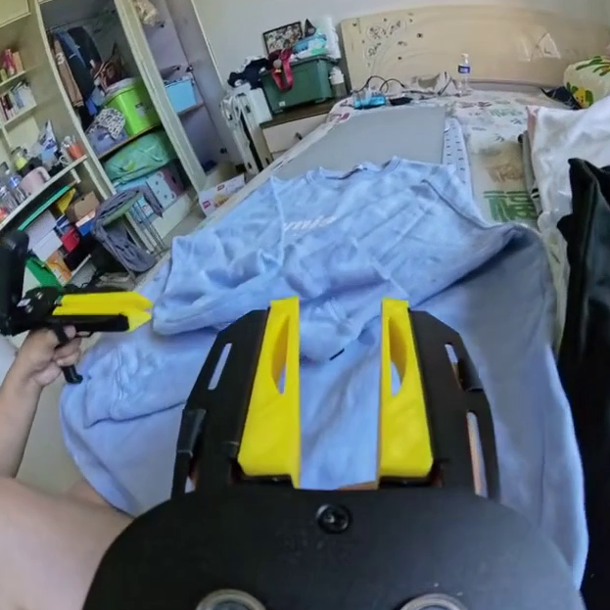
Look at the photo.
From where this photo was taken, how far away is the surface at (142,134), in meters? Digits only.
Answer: 2.370
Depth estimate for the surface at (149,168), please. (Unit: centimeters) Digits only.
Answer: 250.7
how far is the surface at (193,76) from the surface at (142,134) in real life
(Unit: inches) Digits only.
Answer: 41.5
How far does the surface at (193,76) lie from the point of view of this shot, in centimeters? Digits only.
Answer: 259.5
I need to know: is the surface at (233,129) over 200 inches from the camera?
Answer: no
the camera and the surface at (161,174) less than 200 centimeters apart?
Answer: no
